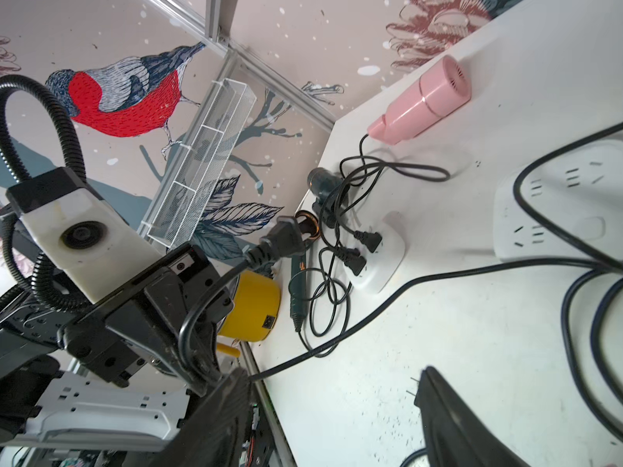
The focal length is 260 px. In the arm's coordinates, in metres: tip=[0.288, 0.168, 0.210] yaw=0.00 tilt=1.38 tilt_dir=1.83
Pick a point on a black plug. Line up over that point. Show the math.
Black plug: pixel (370, 239)
Spot straight below the gripper: (565, 444)
Error right in the picture ~ -0.106 m
Error up in the picture ~ 0.229 m
Picture right, in the arm's axes = (cos(yaw), sin(yaw)) = (cos(0.00), sin(0.00)) = (1.000, 0.000)
Picture up, in the arm's axes = (-sin(yaw), cos(yaw)) = (0.000, 1.000)
Move = error right * picture right + error up * picture up = -0.106 * (1.000, 0.000) + 0.229 * (0.000, 1.000) = (-0.106, 0.229) m
Goal = tip + move = (0.288, 0.168) + (-0.106, 0.229) = (0.182, 0.397) m
Distance to move = sqrt((-0.106)**2 + 0.229**2) = 0.252 m
Lined up to begin with (within 0.02 m)? 0.252 >= 0.02, so no
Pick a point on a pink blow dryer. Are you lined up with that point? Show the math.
Pink blow dryer: pixel (435, 96)
Spot straight below the gripper: (565, 444)
Error right in the picture ~ 0.059 m, after correcting for the viewing angle (in raw pixels, the point is left of the landing spot)
Error up in the picture ~ 0.357 m
Picture right, in the arm's axes = (cos(yaw), sin(yaw)) = (cos(0.00), sin(0.00)) = (1.000, 0.000)
Picture up, in the arm's axes = (-sin(yaw), cos(yaw)) = (0.000, 1.000)
Move = error right * picture right + error up * picture up = 0.059 * (1.000, 0.000) + 0.357 * (0.000, 1.000) = (0.059, 0.357) m
Goal = tip + move = (0.288, 0.168) + (0.059, 0.357) = (0.347, 0.525) m
Distance to move = sqrt(0.059**2 + 0.357**2) = 0.362 m
Lined up (within 0.02 m)? 0.362 >= 0.02, so no
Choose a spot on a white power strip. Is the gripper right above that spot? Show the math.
White power strip: pixel (590, 190)
Spot straight below the gripper: (565, 444)
Error right in the picture ~ 0.104 m
Error up in the picture ~ 0.129 m
Picture right, in the arm's axes = (cos(yaw), sin(yaw)) = (cos(0.00), sin(0.00)) = (1.000, 0.000)
Picture up, in the arm's axes = (-sin(yaw), cos(yaw)) = (0.000, 1.000)
Move = error right * picture right + error up * picture up = 0.104 * (1.000, 0.000) + 0.129 * (0.000, 1.000) = (0.104, 0.129) m
Goal = tip + move = (0.288, 0.168) + (0.104, 0.129) = (0.392, 0.297) m
Distance to move = sqrt(0.104**2 + 0.129**2) = 0.166 m
Lined up (within 0.02 m)? 0.166 >= 0.02, so no
